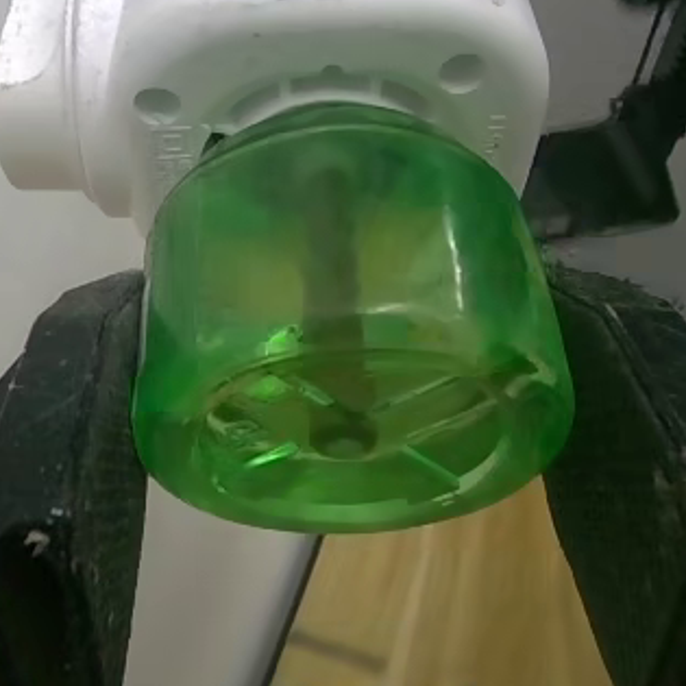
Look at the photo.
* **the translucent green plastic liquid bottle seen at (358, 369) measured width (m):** 0.036
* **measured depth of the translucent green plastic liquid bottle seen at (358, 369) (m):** 0.071
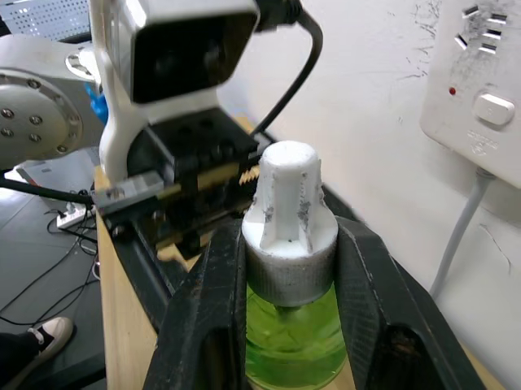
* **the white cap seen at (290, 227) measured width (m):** 0.025
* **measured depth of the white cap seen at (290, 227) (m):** 0.078
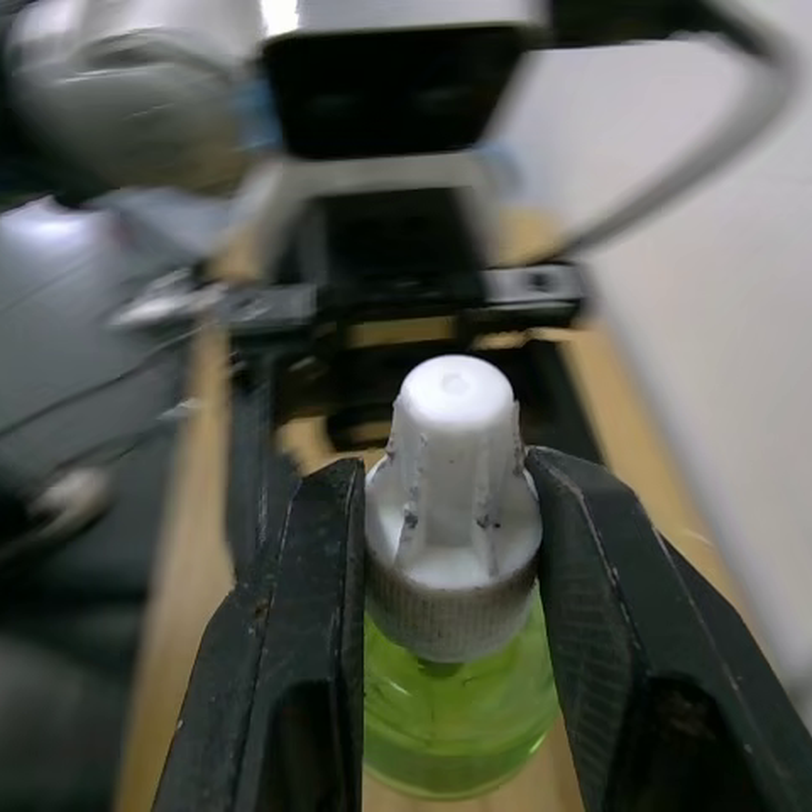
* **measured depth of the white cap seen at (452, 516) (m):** 0.084
